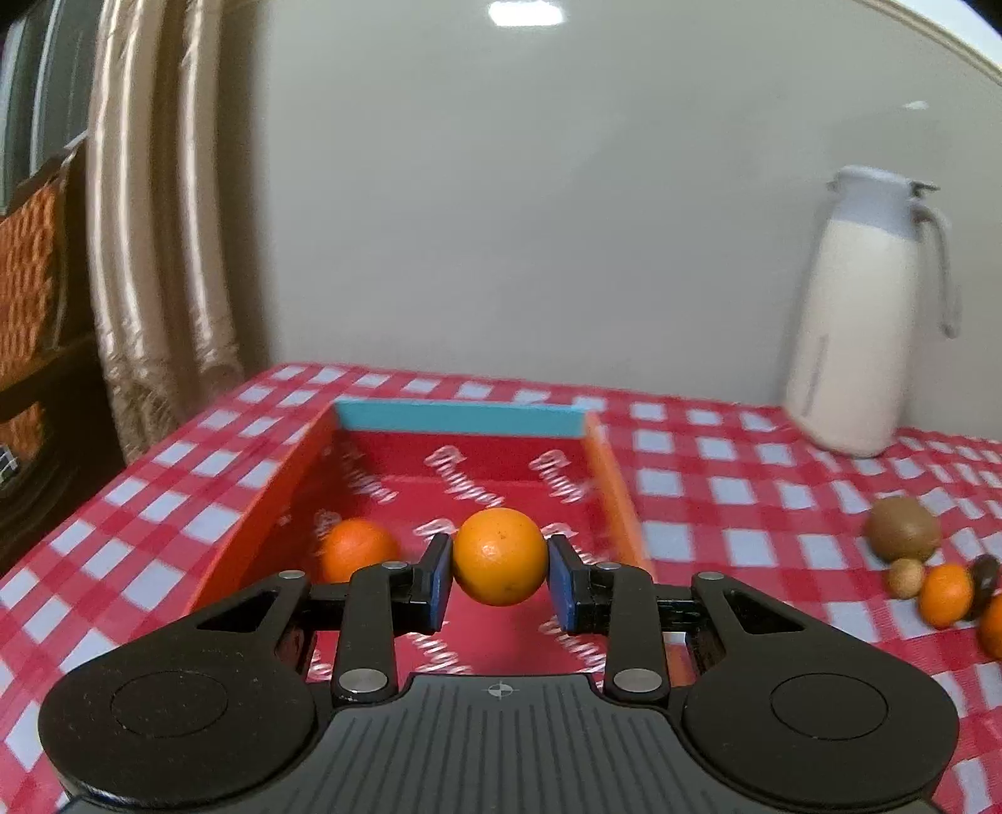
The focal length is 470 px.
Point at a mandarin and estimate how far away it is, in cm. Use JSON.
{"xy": [499, 549], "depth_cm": 12.9}
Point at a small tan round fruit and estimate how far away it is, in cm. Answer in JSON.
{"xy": [895, 526], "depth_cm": 20.8}
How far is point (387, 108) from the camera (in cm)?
41.3
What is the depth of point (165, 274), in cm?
43.5
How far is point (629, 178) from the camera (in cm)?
40.4
